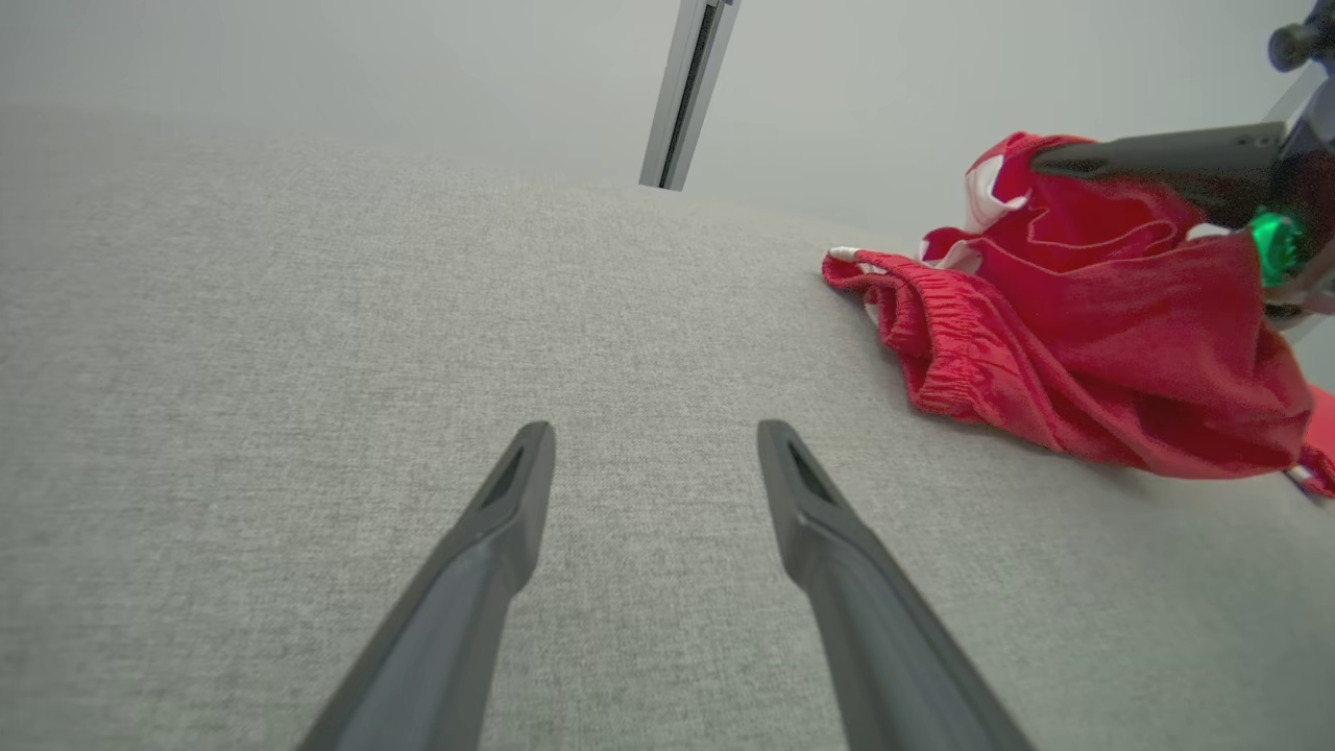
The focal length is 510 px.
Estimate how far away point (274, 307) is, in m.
0.18
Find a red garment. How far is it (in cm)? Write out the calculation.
Location: (1100, 345)
Edges: (1035, 441), (1116, 179)
Span in the image = √((1116 − 1035)² + (441 − 179)²) = 274 px
Physical span ≈ 11.6 cm
Depth = focal length × physical span / span in the image = 510 × 11.6 / 274 = 21.6 cm
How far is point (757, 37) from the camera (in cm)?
62.2
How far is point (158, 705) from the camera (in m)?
0.10
